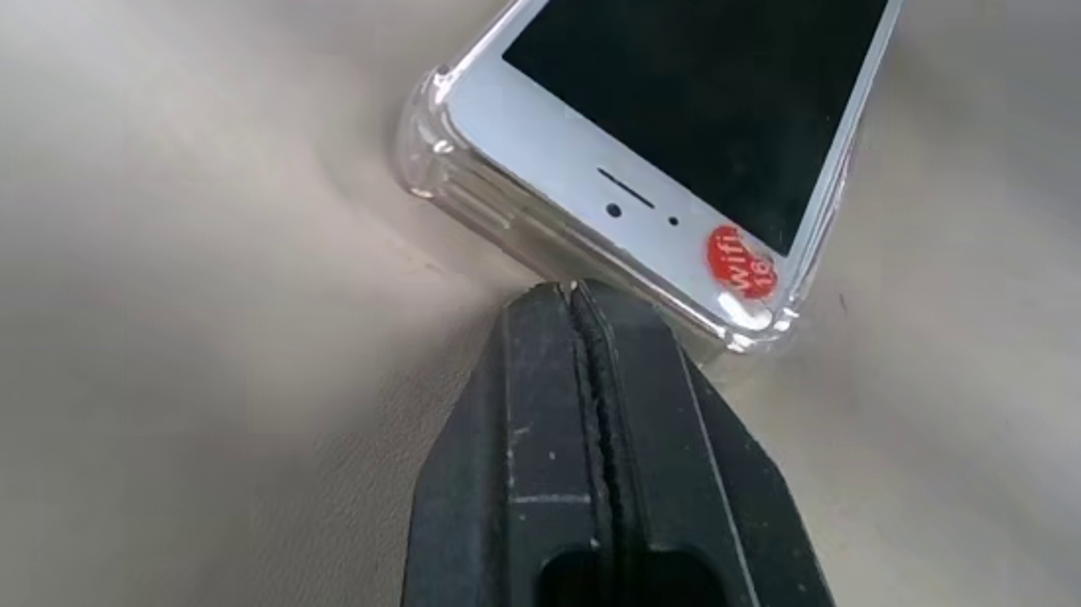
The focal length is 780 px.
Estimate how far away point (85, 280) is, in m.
0.089
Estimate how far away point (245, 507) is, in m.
0.082
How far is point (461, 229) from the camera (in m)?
0.109
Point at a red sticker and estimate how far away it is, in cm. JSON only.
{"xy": [739, 263], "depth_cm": 10.7}
